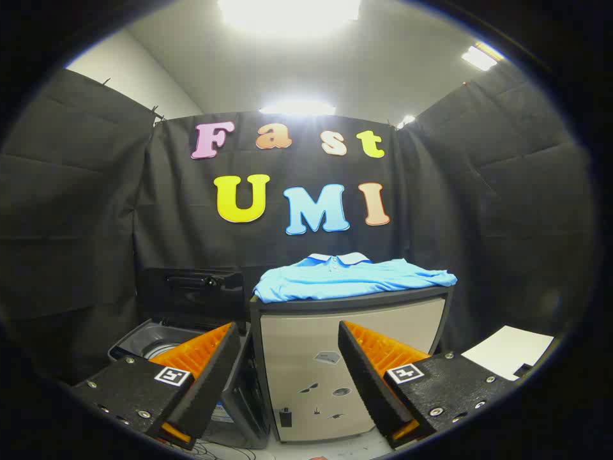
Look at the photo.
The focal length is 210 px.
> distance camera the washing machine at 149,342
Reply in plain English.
The z-distance from the camera to the washing machine at 149,342 is 42.9 centimeters.
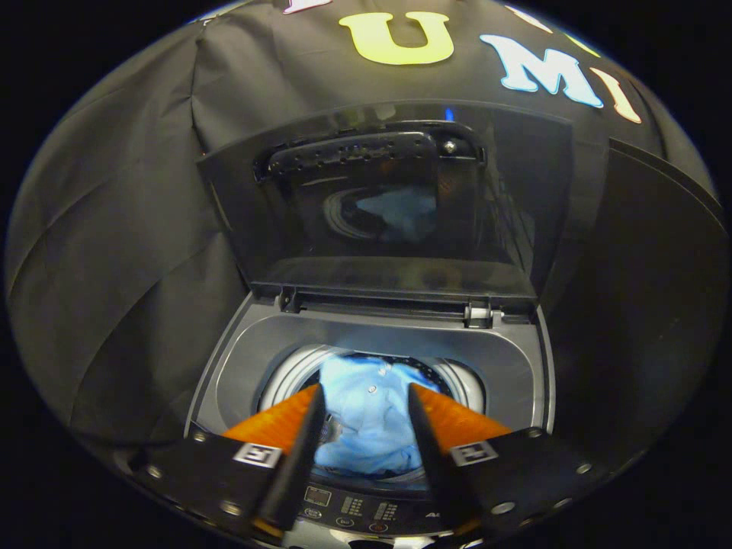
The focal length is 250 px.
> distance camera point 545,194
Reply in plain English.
The z-distance from the camera to point 545,194 is 16.2 centimeters.
